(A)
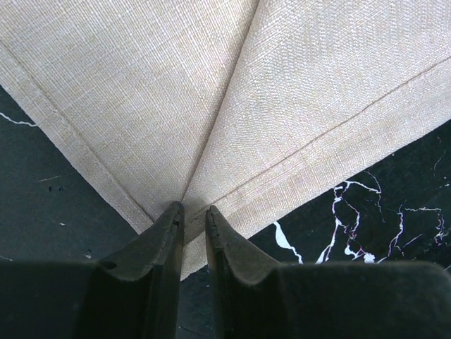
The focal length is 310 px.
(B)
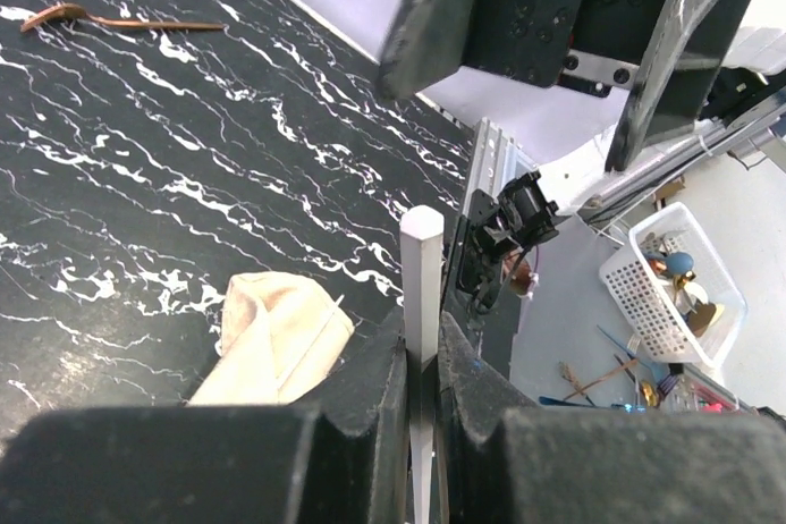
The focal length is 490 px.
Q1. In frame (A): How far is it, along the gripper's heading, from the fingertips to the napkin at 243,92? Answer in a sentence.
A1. The forward distance from the fingertips along the tool axis to the napkin at 243,92 is 0.03 m.

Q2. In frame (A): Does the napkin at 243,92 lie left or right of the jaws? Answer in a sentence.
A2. For alignment with the napkin at 243,92, the direction of travel is right.

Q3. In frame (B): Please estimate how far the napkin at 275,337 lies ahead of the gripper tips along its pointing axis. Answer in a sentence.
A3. The gripper's remaining advance to be level with the napkin at 275,337 is 0.14 m.

